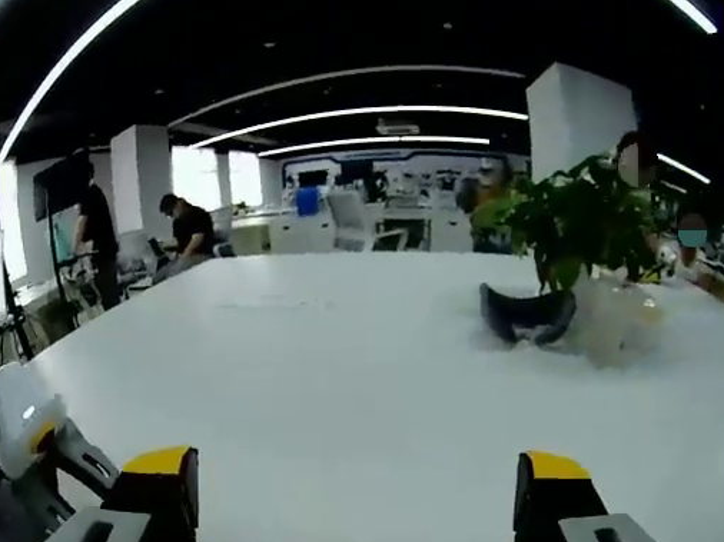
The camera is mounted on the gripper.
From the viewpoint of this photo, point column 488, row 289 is 47.0 centimeters away.
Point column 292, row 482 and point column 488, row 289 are 40.5 centimeters apart.
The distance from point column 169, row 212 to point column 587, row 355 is 270.5 centimeters.
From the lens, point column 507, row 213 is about 55.5 centimeters away.
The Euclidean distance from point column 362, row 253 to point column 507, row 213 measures 67.6 centimeters.
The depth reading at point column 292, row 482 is 22.0 centimeters.
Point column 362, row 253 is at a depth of 116.3 centimeters.
